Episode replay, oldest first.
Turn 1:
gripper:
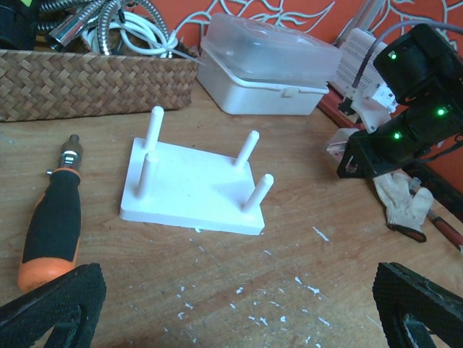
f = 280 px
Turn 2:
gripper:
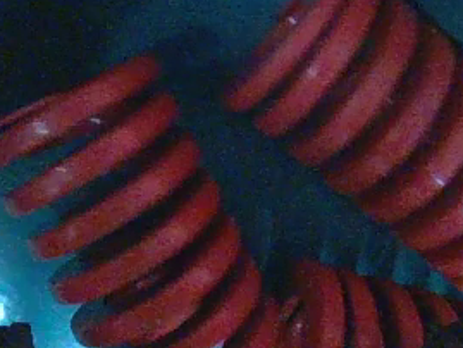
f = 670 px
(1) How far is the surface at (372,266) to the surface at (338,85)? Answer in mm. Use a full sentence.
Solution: The segment joining the surface at (372,266) and the surface at (338,85) has a length of 48 mm.
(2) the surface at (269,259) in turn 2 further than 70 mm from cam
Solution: Yes.
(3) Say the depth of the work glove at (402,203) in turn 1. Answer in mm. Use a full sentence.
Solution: The work glove at (402,203) in turn 1 lies at roughly 497 mm from the camera.
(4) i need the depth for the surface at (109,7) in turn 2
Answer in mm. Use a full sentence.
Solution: The surface at (109,7) in turn 2 lies at roughly 110 mm from the camera.
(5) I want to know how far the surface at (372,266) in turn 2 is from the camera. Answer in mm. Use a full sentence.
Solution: The surface at (372,266) in turn 2 appears at a camera distance of 129 mm.
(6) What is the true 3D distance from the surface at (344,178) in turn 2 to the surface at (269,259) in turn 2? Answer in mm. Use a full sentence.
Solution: The 3D distance between the surface at (344,178) in turn 2 and the surface at (269,259) in turn 2 comes to 32 mm.
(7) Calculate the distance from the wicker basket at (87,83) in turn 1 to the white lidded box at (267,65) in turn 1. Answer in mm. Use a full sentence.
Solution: Going straight from the wicker basket at (87,83) in turn 1 to the white lidded box at (267,65) in turn 1 covers 287 mm.
